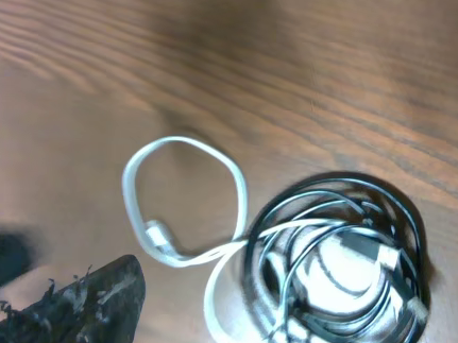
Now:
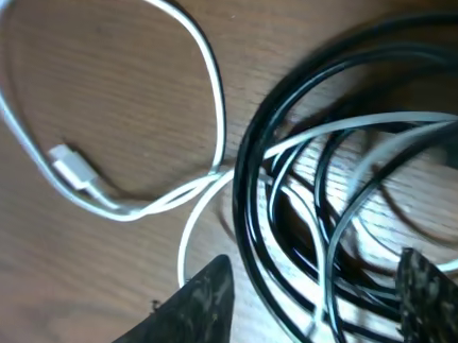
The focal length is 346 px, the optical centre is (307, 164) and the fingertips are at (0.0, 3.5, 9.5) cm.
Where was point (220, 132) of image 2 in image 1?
[240, 221]
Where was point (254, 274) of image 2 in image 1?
[249, 303]
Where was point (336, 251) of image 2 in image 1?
[291, 290]
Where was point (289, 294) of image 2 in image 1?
[265, 316]
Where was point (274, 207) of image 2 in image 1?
[262, 265]
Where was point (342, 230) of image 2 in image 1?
[292, 275]
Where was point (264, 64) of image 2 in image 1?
[267, 190]
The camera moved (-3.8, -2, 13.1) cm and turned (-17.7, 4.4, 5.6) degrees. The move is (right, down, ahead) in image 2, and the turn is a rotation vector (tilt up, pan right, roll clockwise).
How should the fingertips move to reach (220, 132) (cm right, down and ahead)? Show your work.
Same point in image 1: (240, 221)
Lens distortion: small, but there's too little parallax to triangulate reliably
Depth ≈ 14.3 cm
Right of the camera = (x - centre x) · depth / focal length = (220 - 307) · 14.3 / 346 = -3.6 cm
Down from the camera = (y - centre y) · depth / focal length = (132 - 164) · 14.3 / 346 = -1.3 cm
Offset = (right, down, depth) - fingertips = (-3.6, -1.3, 14.3) - (0.0, 3.5, 9.5) = (-3.6, -4.8, 4.8) cm
Would the fingertips close on that exact spot? no
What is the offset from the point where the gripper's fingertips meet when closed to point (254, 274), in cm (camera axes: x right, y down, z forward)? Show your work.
Same point in image 1: (249, 303)
Lens distortion: small
Without the rotation = (249, 303) rotated by (17.7, -4.4, -5.6) degrees = (234, 196)
Parallax in y = 196 - 274 = -78 px
Pixels from centre = 196 - 164 = 32 px
Depth = (focal length · move down - pixels from centre · move ahead) / parallax = (346 · (-2) - 32 · 13.1) / (-78) = (-692 - 419.2) / (-78) = -1111.2 / (-78) = 14.2 cm
Right of the camera = (x - centre x) · depth / focal length = (254 - 307) · 14.2 / 346 = -2.2 cm
Down from the camera = (y - centre y) · depth / focal length = (274 - 164) · 14.2 / 346 = 4.5 cm
Offset = (right, down, depth) - fingertips = (-2.2, 4.5, 14.2) - (0.0, 3.5, 9.5) = (-2.2, 1.0, 4.7) cm
Would the fingertips close on that exact spot? no
